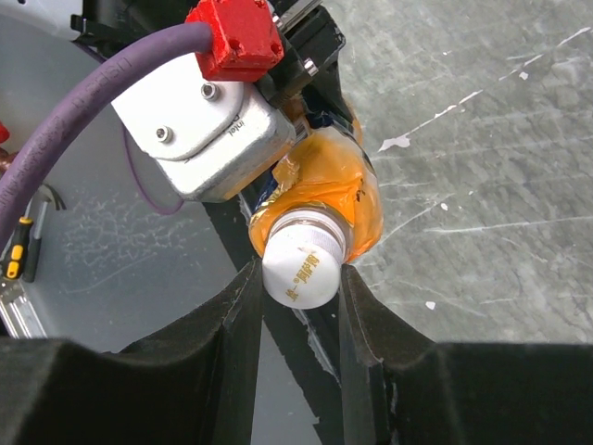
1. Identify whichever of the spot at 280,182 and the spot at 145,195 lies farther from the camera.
the spot at 145,195
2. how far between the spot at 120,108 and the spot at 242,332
around 8.4 cm
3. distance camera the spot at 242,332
around 9.1 cm
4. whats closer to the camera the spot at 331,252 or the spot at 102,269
the spot at 331,252
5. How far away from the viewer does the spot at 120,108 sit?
around 12.9 cm
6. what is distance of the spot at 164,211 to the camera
around 54.1 cm
